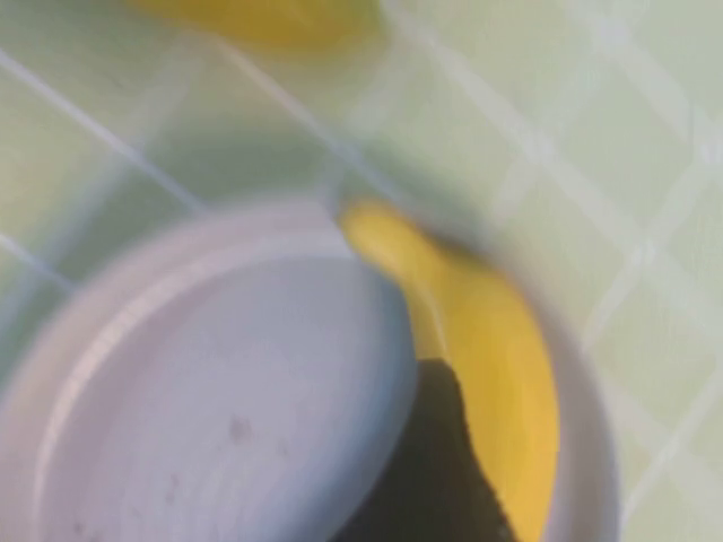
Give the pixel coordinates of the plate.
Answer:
[227, 395]

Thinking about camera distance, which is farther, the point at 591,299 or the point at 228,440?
the point at 591,299

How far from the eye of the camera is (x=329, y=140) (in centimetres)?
20.5

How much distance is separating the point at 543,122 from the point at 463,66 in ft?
0.10

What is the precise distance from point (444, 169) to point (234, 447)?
4.14 inches

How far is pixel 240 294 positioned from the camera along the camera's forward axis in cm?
19.5

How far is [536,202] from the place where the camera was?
22.1cm

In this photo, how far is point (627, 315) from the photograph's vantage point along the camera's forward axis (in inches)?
8.92

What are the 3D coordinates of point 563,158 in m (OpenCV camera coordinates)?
(0.065, -0.041, 0.221)

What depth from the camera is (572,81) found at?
0.22m

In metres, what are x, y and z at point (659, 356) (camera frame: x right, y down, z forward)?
(0.100, 0.024, 0.231)

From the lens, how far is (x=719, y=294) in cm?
23.2

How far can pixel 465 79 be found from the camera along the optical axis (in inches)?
8.44

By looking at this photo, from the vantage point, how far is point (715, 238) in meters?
0.23

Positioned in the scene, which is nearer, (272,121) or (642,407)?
(272,121)

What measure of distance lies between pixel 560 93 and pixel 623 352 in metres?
0.09

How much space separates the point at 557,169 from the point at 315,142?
7.9cm
